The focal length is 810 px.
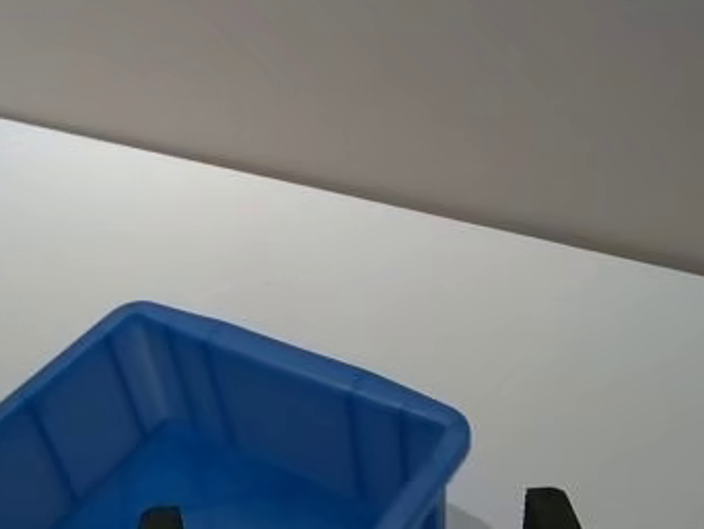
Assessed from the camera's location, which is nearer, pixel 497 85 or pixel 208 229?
pixel 497 85

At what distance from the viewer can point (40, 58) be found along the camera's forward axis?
0.687 m

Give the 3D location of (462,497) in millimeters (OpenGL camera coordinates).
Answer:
(49, -104, -357)

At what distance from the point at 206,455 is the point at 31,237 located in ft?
0.897

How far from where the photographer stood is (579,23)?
442 millimetres

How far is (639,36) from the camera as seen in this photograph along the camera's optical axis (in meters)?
0.429

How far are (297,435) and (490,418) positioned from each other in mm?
101

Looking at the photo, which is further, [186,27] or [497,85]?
[186,27]

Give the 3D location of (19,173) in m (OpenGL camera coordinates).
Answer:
(-0.271, 0.073, -0.657)

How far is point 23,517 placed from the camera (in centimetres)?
33.8

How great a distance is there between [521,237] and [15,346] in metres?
0.319

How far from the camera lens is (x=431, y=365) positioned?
43.3 cm

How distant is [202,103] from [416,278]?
0.236 meters

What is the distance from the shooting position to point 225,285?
0.509 meters

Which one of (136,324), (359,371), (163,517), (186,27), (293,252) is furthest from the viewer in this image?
(186,27)

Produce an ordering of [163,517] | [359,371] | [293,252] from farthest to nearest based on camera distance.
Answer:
1. [293,252]
2. [359,371]
3. [163,517]

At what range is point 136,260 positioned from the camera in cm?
54.3

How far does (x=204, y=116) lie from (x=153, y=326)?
0.965ft

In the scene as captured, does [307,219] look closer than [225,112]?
Yes

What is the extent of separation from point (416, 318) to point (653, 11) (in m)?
0.201

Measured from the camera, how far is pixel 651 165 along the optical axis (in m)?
0.462

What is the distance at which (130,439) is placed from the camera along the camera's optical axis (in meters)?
0.387

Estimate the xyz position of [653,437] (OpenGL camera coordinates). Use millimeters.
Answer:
(140, -81, -376)
